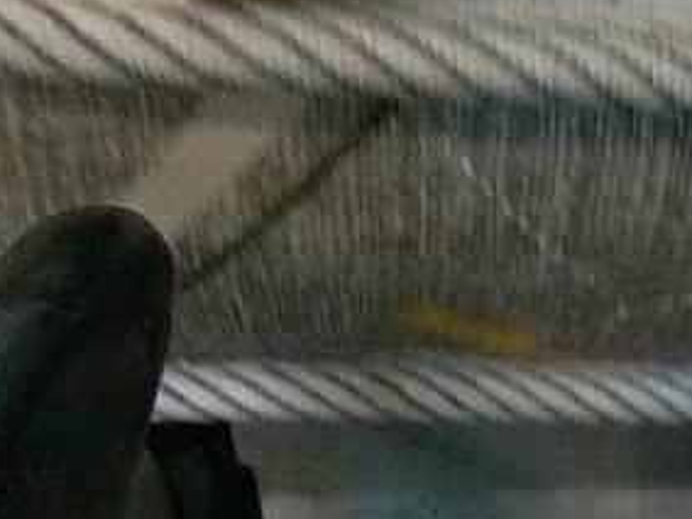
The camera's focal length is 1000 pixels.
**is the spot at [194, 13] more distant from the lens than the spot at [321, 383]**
no

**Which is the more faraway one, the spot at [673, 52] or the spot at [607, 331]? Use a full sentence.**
When the spot at [673, 52] and the spot at [607, 331] are compared by camera distance, the farther is the spot at [607, 331].

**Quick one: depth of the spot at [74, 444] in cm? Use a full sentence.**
In this image, the depth of the spot at [74, 444] is roughly 7.7 cm.

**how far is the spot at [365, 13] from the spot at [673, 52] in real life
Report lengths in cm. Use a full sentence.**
A string stretched from the spot at [673, 52] to the spot at [365, 13] would measure 3.7 cm.

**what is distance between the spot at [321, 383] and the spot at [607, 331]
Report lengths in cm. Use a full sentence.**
The distance separating the spot at [321, 383] and the spot at [607, 331] is roughly 4.7 cm.

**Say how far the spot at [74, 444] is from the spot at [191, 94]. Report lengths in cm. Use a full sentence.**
From the spot at [74, 444] to the spot at [191, 94] it is 5.1 cm.

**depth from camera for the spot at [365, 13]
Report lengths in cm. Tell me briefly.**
The depth at the spot at [365, 13] is 11.2 cm.

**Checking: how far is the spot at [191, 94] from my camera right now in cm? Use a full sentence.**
Judging by eye, the spot at [191, 94] is 11.6 cm from the camera.

